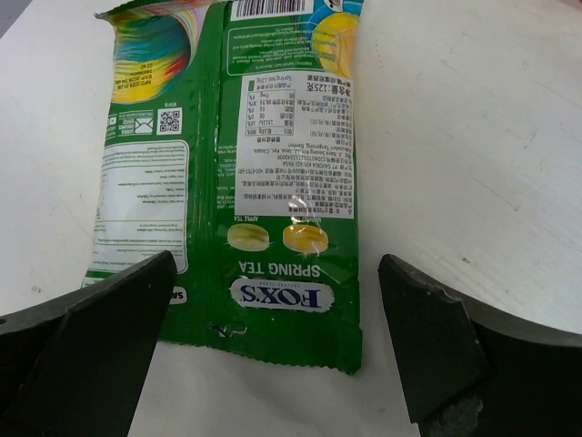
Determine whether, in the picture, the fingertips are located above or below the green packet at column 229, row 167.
below
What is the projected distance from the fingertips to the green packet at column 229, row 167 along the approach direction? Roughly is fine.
1 in
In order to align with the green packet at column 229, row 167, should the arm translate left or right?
left
